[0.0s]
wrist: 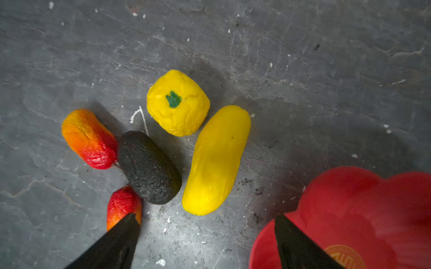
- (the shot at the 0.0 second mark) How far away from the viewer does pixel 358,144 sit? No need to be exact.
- 8 inches
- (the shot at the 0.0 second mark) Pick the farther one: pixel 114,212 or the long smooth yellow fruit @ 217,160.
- Pixel 114,212
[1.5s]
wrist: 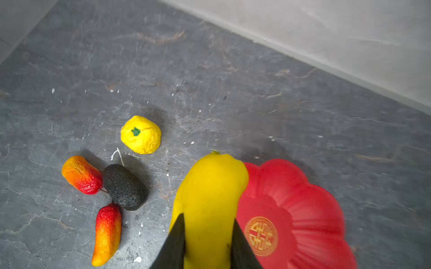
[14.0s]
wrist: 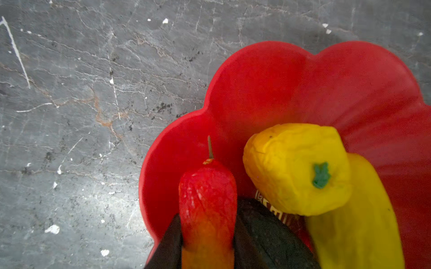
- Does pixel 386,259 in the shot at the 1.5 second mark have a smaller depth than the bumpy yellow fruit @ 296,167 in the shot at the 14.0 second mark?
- No
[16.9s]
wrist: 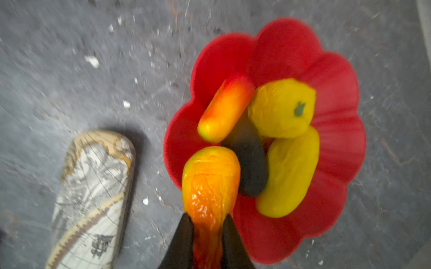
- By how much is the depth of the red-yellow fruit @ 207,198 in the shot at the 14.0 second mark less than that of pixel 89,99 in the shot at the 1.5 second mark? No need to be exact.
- 10 inches
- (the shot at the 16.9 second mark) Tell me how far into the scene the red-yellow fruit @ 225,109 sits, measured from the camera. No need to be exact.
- 6 inches
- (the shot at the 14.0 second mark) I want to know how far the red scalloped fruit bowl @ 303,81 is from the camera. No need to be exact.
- 5 inches
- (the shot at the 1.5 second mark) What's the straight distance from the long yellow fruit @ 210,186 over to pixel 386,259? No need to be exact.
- 17 inches
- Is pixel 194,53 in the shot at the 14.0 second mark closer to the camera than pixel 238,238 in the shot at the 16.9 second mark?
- No
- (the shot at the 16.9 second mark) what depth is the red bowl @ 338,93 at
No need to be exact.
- 8 inches
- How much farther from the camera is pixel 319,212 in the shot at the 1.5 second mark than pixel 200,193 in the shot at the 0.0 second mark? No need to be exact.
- 4 inches
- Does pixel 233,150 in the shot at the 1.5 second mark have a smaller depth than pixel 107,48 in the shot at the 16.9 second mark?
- No
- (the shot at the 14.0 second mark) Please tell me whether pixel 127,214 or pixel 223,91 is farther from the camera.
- Pixel 127,214
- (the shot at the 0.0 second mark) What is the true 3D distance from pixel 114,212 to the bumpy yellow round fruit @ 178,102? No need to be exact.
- 6 inches
